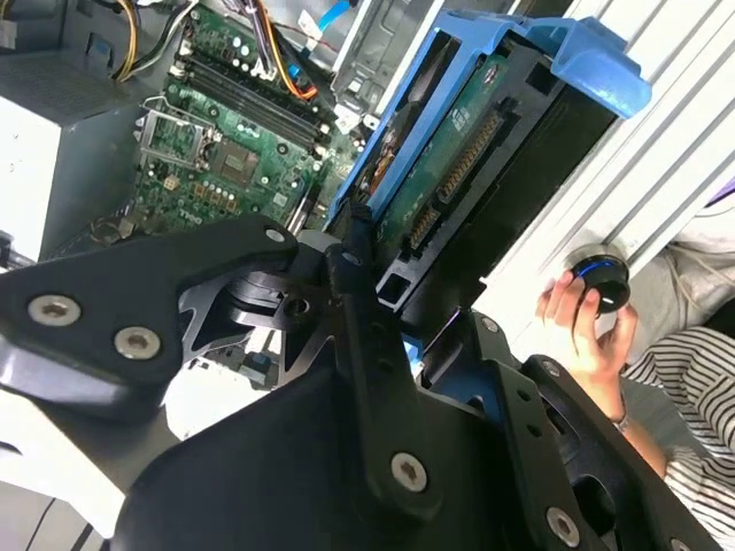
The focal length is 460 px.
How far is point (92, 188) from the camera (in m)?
0.414
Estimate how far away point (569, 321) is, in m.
0.485
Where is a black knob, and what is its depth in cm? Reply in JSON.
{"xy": [598, 264], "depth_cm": 48.9}
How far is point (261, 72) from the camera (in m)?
0.404
